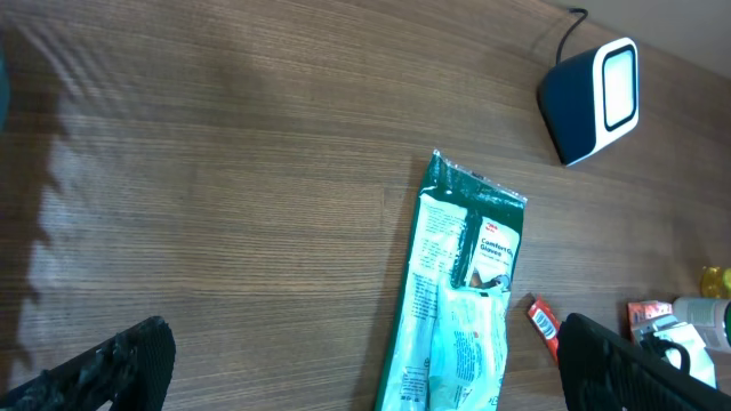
**What is the vector from the point where the gripper's fingertips close together to the barcode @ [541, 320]? Camera axes: x right, y down, z forward. Unit: inches.**
7.5, 3.6, 12.1

**How would the fingertips need to move, in inches along the camera axes x right, y down, z forward, to reach the packet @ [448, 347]? Give x, y, z.**
2.7, 3.4, 8.7

